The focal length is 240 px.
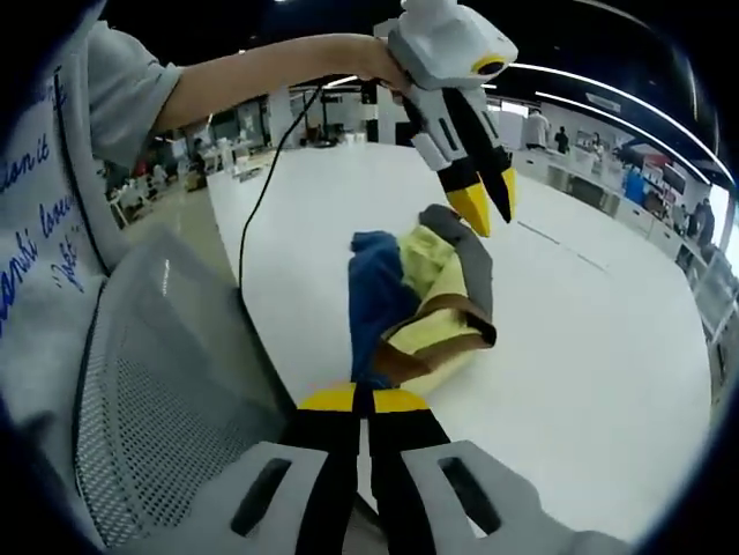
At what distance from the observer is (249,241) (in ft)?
1.52

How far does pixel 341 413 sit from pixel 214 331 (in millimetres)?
265

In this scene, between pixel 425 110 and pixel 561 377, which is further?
pixel 561 377

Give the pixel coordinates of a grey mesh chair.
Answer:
[150,382]

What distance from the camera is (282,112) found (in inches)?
209.51

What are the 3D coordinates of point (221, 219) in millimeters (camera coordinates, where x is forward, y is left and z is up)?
(592, 406, 167)

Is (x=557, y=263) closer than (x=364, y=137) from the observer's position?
Yes

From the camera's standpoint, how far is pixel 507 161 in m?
0.16

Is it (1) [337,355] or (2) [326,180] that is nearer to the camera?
(1) [337,355]

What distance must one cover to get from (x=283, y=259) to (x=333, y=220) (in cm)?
16.2

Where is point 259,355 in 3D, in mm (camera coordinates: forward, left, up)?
(252, 121, -88)

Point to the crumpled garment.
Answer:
[422, 289]

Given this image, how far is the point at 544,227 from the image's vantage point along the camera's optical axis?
477 millimetres

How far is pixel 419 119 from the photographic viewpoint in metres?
0.15

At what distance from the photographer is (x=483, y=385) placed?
205 millimetres

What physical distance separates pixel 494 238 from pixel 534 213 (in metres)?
0.26

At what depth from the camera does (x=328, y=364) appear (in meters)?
0.24

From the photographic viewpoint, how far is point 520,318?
0.27 m

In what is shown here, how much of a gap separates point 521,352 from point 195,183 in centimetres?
610.4
